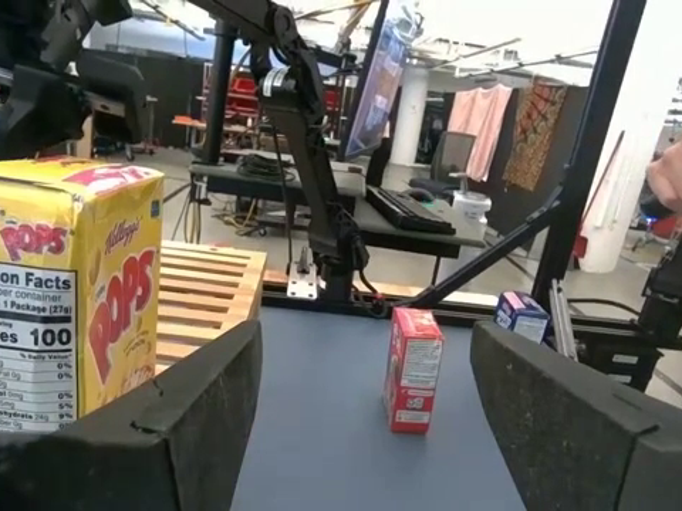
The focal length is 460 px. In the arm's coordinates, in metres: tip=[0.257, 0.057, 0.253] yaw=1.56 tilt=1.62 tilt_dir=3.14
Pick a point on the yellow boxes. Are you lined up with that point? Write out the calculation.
Yellow boxes: pixel (54, 284)
Spot straight below the gripper: below the image
Offset right in the image: about -0.085 m
Offset up in the image: about 0.019 m
Image right, in the arm's axes = (cos(yaw), sin(yaw)) = (cos(1.56), sin(1.56)) = (0.011, 1.000)
Image up, in the arm's axes = (-sin(yaw), cos(yaw)) = (-1.000, 0.011)
Move = offset right * image right + offset up * image up = -0.085 * (0.011, 1.000) + 0.019 * (-1.000, 0.011) = (-0.020, -0.085) m
Goal = tip + move = (0.257, 0.057) + (-0.020, -0.085) = (0.237, -0.028) m
Length of the move = sqrt((-0.020)^2 + (-0.085)^2) = 0.087 m
Lined up (within 0.02 m)? 0.087 >= 0.02, so no
